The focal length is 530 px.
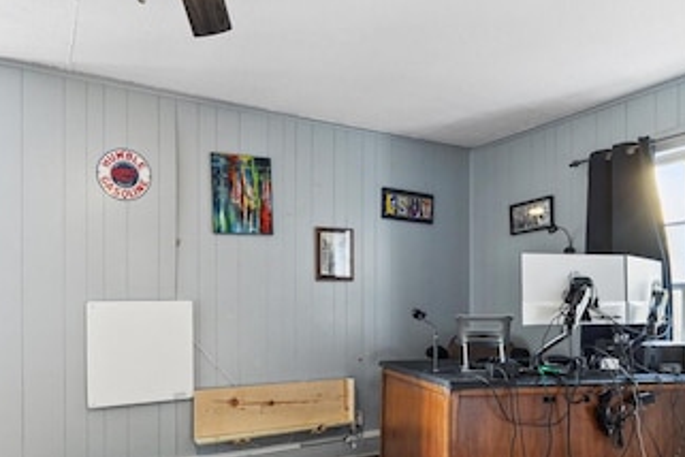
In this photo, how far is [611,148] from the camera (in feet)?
12.2

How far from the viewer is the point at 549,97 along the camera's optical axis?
12.2 feet

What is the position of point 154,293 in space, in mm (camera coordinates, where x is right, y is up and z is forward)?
(-1200, -432, 3329)

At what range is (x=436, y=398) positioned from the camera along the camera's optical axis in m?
2.39

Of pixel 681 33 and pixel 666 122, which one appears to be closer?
pixel 681 33

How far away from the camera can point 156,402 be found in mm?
3215

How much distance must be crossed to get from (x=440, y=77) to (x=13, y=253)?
2678 millimetres

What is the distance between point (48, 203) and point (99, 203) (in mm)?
276

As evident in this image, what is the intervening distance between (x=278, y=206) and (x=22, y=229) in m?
1.61

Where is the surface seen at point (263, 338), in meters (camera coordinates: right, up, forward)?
(-0.56, -0.79, 3.66)

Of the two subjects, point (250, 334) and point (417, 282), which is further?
point (417, 282)

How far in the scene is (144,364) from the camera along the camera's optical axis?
3.19 m

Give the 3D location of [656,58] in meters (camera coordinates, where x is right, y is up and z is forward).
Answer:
(1.70, 0.89, 3.18)

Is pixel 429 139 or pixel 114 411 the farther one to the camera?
pixel 429 139

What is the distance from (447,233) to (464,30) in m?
2.07

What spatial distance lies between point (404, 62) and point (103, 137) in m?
1.83

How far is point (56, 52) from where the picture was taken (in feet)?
9.83

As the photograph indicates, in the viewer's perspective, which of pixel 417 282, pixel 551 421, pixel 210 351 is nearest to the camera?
pixel 551 421

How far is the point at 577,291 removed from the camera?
2546mm

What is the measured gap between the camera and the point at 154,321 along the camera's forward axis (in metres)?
3.27

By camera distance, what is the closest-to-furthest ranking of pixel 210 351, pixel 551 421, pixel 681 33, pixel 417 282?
1. pixel 551 421
2. pixel 681 33
3. pixel 210 351
4. pixel 417 282

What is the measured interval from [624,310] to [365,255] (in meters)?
1.96

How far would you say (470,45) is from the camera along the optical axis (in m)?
3.02
